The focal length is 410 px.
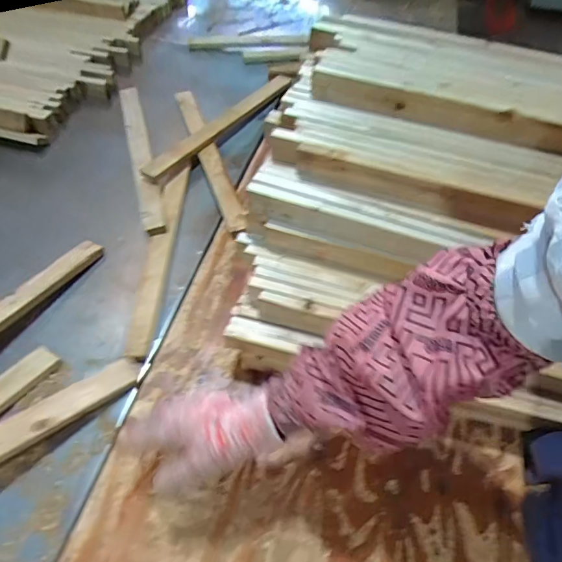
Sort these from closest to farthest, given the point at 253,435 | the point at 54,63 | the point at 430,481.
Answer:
the point at 253,435 → the point at 430,481 → the point at 54,63

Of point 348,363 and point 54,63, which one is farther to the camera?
point 54,63

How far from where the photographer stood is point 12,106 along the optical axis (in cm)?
87.4

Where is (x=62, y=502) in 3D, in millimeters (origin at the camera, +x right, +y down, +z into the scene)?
(-258, 261, 487)

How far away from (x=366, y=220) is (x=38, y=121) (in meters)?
0.788

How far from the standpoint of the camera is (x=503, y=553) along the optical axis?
471 mm

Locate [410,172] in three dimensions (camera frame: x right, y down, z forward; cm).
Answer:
(15.4, -12.9, 49.2)

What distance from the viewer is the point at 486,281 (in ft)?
0.964

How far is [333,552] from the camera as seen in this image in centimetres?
46.8

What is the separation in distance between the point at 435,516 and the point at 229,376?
30.9cm

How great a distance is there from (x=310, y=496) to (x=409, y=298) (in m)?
0.295

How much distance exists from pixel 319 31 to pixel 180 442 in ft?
2.077

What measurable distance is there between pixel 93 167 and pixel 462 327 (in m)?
0.845

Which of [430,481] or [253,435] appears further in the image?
[430,481]

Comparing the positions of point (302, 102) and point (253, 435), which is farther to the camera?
point (302, 102)

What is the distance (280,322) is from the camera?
1.748ft

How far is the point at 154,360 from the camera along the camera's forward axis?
587 millimetres

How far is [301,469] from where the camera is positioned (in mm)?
512

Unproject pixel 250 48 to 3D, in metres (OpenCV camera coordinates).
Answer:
(-0.100, -0.758, 1.347)

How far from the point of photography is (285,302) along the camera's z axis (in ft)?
1.682

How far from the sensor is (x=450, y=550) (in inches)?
18.63

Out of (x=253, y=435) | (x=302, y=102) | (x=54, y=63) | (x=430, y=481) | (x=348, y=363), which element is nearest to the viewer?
(x=348, y=363)

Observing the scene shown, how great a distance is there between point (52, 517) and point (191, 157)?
65.3 cm
